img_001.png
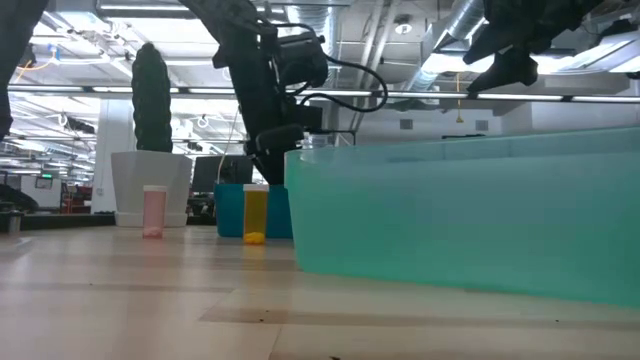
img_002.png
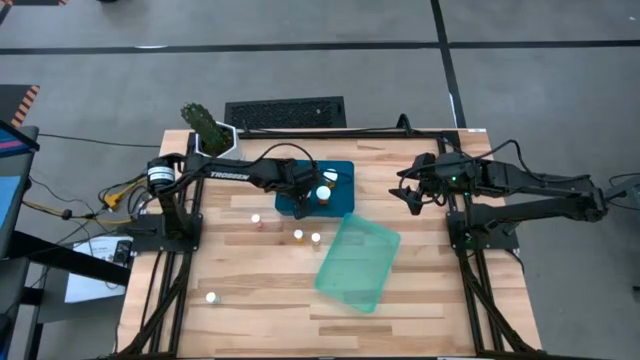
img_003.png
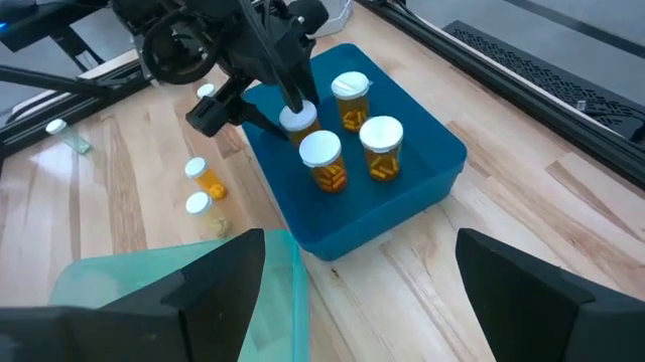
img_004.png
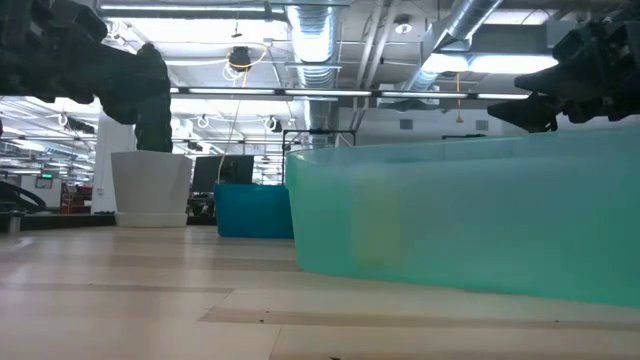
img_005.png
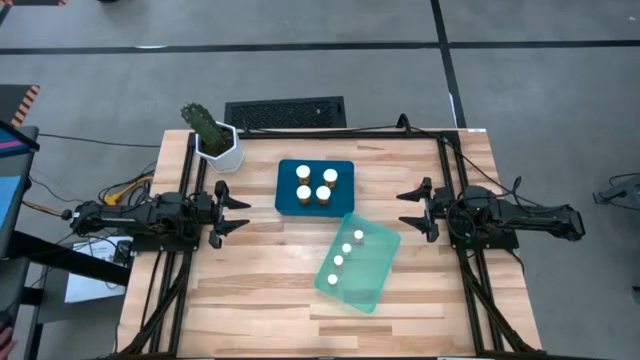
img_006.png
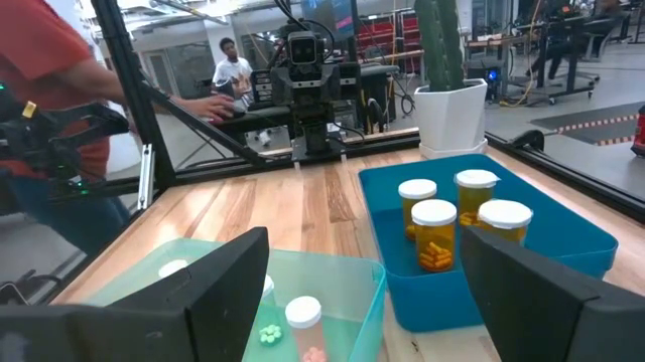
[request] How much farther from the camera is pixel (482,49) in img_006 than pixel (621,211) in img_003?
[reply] 4.69 metres
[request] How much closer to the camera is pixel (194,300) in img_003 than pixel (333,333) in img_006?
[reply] 0.24 metres
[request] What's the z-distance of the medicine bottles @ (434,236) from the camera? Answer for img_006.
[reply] around 0.34 metres
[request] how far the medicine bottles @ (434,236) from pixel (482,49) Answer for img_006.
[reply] around 5.61 metres
